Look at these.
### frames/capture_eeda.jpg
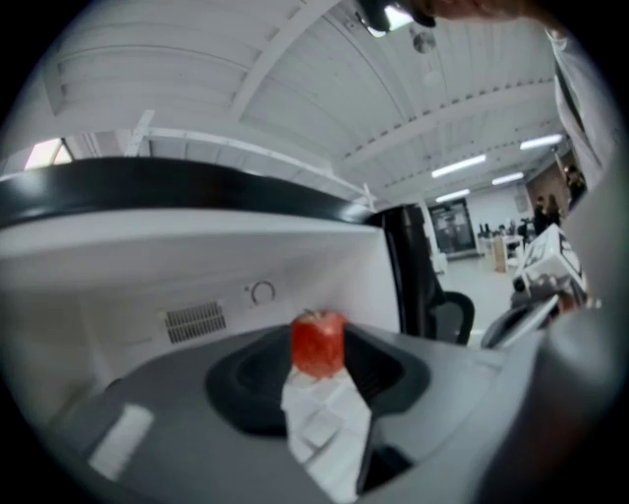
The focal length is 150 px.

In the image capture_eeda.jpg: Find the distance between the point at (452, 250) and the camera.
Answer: Looks like 404.8 centimeters.
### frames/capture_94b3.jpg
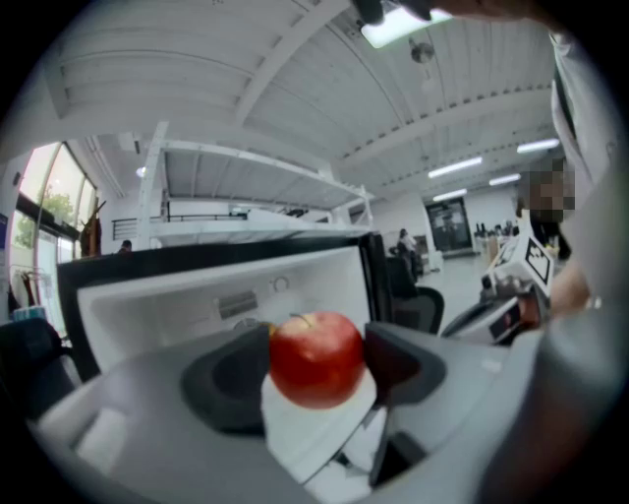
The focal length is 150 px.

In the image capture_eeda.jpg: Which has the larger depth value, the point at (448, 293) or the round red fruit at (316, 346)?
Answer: That would be the point at (448, 293).
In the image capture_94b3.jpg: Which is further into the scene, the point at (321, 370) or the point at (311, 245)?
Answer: The point at (311, 245) is the more distant one.
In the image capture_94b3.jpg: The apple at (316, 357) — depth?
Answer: Maybe 7.2 centimeters.
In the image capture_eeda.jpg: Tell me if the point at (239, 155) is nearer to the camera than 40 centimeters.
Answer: no
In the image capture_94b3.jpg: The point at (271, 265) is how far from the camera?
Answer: 15.4 centimeters or so.
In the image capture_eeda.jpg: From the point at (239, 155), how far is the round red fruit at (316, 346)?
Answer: Roughly 91.0 centimeters in a straight line.
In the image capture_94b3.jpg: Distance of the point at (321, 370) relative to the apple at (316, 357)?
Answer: About 0.8 centimeters.
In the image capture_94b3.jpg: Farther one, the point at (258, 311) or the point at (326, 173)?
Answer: The point at (326, 173), it's more distant.
